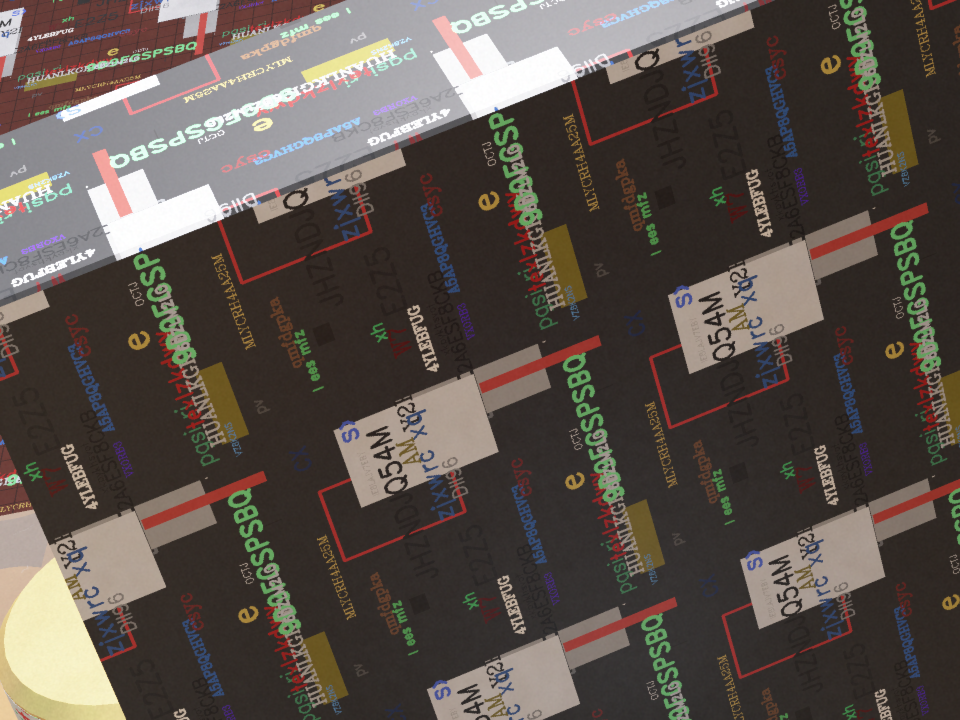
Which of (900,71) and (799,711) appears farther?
(799,711)

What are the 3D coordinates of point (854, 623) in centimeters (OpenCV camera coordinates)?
(7.2, 5.1, 63.1)

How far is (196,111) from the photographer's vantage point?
0.57m

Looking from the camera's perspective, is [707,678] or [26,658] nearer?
[707,678]

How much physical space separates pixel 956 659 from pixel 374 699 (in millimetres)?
119

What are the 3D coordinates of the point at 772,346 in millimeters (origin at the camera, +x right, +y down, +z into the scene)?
(52, -2, 590)

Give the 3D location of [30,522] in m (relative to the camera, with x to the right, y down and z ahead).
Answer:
(-0.137, 0.049, 1.000)

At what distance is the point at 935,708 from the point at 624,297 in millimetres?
128

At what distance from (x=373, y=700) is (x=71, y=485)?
7.9 centimetres

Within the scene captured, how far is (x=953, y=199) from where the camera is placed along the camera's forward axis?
58.4cm

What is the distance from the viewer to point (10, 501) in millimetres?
2494

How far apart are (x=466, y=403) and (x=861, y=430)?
79mm

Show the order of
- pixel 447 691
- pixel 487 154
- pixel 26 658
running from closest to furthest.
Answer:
pixel 487 154 → pixel 447 691 → pixel 26 658

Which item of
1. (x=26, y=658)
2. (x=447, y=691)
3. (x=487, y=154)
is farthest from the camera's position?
(x=26, y=658)

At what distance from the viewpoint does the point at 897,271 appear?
58.9cm

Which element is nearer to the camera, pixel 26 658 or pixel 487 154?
pixel 487 154

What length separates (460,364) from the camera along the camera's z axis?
57.1 cm

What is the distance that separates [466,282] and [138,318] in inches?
2.25

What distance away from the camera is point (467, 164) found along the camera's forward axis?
550mm

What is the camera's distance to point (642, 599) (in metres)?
0.61

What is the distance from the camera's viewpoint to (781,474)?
1.988 ft

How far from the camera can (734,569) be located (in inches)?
24.21

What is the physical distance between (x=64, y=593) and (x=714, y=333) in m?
0.37
